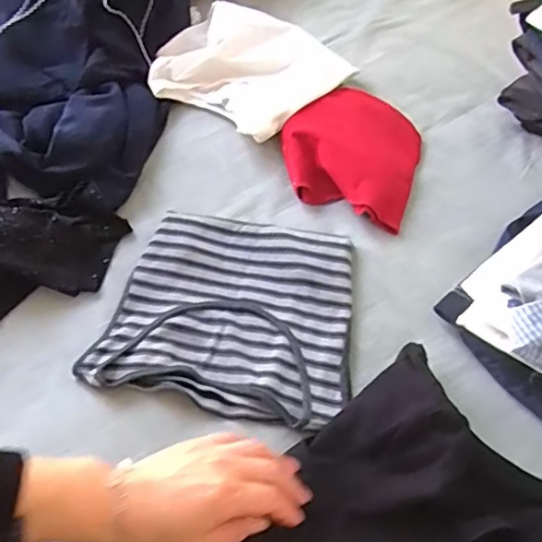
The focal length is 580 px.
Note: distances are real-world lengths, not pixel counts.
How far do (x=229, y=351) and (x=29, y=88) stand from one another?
48.5 cm

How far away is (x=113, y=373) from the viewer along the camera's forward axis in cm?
54.6

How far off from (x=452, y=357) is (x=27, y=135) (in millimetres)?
550

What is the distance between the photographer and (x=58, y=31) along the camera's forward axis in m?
0.824

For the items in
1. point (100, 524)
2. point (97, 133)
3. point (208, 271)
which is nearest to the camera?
point (100, 524)

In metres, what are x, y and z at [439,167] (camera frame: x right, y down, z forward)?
(0.218, -0.134, 0.749)

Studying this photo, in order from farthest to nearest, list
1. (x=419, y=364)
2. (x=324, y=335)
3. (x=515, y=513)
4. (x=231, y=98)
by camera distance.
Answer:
(x=231, y=98)
(x=324, y=335)
(x=419, y=364)
(x=515, y=513)

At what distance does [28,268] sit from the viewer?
0.620m

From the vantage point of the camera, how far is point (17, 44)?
0.802m

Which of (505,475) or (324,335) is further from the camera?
(324,335)

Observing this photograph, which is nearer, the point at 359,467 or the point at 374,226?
the point at 359,467

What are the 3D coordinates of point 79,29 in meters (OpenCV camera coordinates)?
(-0.275, -0.347, 0.831)

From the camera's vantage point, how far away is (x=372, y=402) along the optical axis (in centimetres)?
51.0

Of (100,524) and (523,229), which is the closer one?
(100,524)

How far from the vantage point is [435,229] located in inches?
26.32

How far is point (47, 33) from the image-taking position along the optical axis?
0.820m

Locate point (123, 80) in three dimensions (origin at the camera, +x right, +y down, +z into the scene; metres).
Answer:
(-0.200, -0.257, 0.782)

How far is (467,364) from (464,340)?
0.077 feet

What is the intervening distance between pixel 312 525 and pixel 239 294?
247mm

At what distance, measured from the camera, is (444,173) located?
74.1 cm

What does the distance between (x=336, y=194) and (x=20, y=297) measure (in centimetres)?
37.5

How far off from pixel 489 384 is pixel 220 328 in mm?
267

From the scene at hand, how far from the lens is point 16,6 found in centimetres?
81.1
